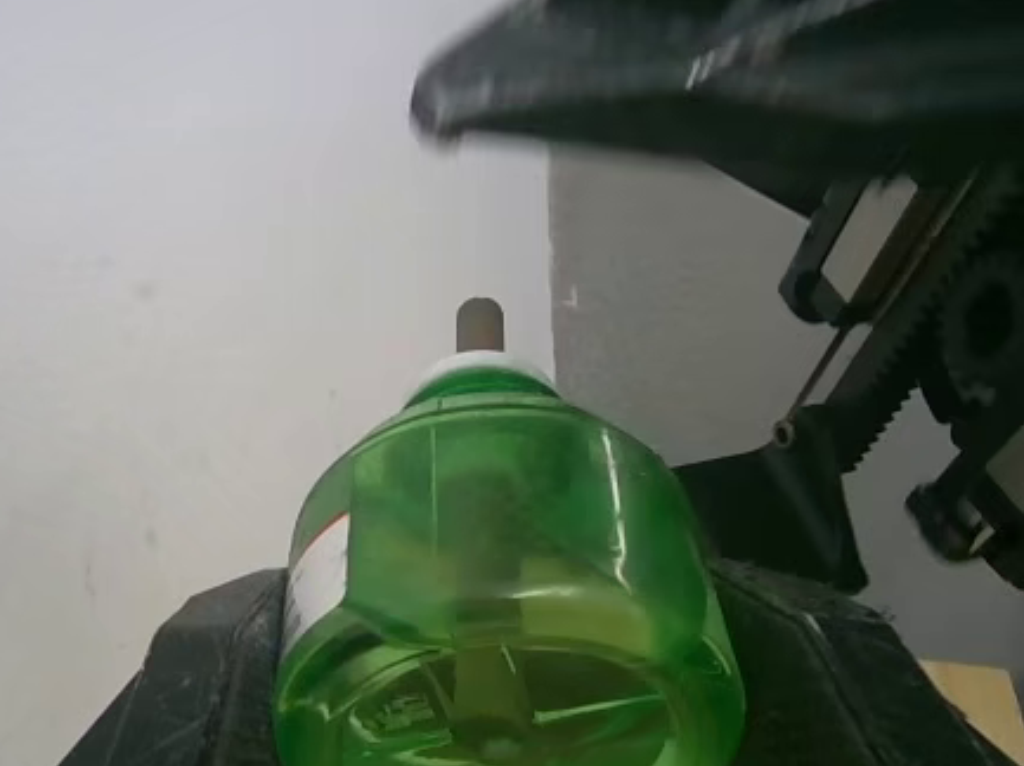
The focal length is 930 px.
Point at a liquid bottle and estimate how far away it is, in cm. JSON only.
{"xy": [495, 639], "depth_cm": 7.3}
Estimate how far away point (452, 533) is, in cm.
7.7
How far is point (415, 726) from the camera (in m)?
0.082
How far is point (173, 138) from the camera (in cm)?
30.9
